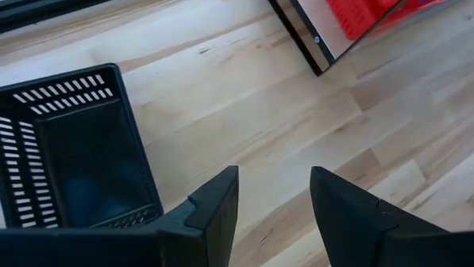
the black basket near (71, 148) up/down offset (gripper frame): down by 5.1 centimeters
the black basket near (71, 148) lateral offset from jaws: left by 20.7 centimeters
